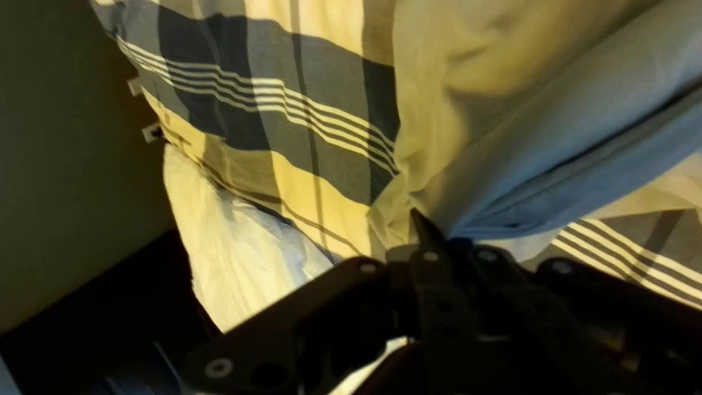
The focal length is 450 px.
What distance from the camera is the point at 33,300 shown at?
173.4cm

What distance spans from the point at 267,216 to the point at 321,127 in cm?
22.3

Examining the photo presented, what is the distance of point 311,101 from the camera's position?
17.19 inches

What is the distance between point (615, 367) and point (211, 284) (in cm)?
77.4

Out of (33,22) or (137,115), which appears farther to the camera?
(137,115)

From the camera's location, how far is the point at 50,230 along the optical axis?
5.503ft

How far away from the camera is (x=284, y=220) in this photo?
0.62m

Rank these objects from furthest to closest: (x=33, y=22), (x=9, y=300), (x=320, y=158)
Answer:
(x=9, y=300) > (x=33, y=22) > (x=320, y=158)

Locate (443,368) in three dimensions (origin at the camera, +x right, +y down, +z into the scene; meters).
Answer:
(0.016, 0.029, 0.077)

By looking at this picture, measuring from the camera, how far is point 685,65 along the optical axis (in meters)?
0.15

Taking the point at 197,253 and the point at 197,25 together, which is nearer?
the point at 197,25

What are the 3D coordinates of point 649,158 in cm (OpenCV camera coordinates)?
(10.8, -1.4, 16.2)

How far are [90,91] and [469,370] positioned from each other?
1820 millimetres

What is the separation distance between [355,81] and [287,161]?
0.18 meters

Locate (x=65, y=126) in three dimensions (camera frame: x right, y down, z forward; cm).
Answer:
(-99.9, -25.0, 155.3)

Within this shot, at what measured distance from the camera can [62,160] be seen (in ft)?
5.27

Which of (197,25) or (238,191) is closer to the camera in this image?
(197,25)

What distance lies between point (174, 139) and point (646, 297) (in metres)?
0.71

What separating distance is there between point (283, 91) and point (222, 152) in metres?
0.18

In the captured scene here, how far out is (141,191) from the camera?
1.95 metres

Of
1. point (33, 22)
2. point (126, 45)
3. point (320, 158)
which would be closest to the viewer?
point (320, 158)

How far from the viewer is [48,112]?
1.49 metres

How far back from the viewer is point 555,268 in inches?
4.75
